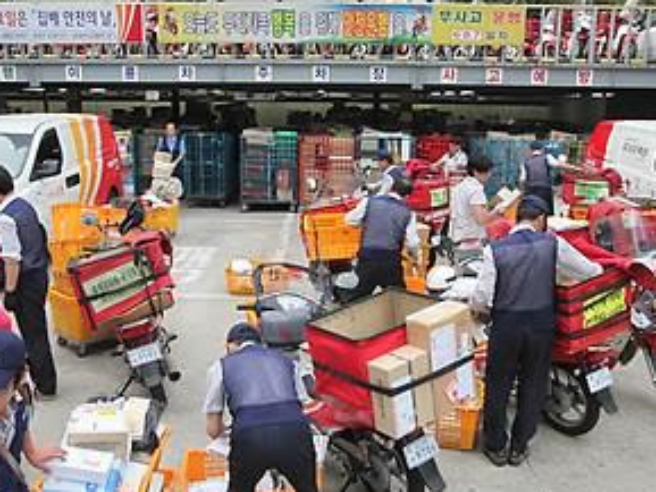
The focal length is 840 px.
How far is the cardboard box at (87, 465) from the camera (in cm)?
381.3
